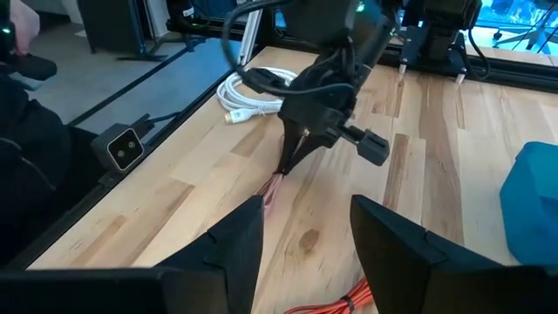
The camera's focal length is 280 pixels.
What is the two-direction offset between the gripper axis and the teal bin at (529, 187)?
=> 23.3cm right, 7.0cm down.
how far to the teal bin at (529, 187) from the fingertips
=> 28.8cm.
